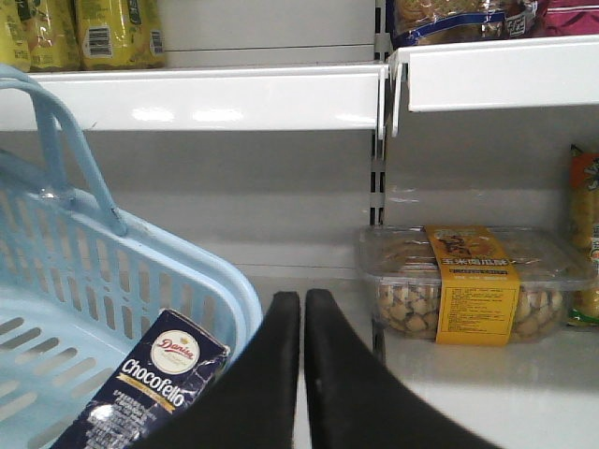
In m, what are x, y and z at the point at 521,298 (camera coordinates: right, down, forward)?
(0.219, 0.089, 0.460)

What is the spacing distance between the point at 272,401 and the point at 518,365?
1.550ft

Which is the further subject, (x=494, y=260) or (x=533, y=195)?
(x=533, y=195)

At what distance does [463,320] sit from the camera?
48.0 cm

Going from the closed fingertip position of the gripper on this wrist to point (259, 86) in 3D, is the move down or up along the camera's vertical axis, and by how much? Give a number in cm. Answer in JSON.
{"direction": "up", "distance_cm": 9.5}

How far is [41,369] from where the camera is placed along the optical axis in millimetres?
373

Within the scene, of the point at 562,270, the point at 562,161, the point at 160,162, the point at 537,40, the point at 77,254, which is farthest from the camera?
the point at 160,162

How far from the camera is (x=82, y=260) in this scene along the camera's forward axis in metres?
0.334

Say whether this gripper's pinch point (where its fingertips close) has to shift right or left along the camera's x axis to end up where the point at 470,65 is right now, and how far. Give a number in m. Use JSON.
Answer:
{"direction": "right", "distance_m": 0.080}

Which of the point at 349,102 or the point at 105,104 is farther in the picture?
the point at 105,104

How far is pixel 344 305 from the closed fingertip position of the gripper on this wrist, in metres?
0.489

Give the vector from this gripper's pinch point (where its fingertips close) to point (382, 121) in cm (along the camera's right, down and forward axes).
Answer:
(4.2, -7.5, 11.6)

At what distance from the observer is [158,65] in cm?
56.1

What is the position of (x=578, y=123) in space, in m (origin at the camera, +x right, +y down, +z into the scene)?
(0.327, -0.101, 0.547)

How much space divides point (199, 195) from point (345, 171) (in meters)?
0.211

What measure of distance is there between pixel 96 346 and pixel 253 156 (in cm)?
31.9

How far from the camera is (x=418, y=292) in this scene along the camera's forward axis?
48.2cm

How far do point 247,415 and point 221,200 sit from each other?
0.601 meters

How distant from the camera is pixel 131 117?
0.260 meters

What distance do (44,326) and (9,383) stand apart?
50 mm

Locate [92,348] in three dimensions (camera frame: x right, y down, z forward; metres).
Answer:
(-0.173, 0.117, 0.390)

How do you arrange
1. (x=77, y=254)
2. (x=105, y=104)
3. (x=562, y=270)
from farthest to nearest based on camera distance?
(x=562, y=270), (x=77, y=254), (x=105, y=104)

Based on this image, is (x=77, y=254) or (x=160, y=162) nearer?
(x=77, y=254)

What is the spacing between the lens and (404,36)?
465 mm

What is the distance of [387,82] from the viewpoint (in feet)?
0.793

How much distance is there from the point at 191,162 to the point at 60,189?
354mm

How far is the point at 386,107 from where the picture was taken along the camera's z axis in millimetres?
243
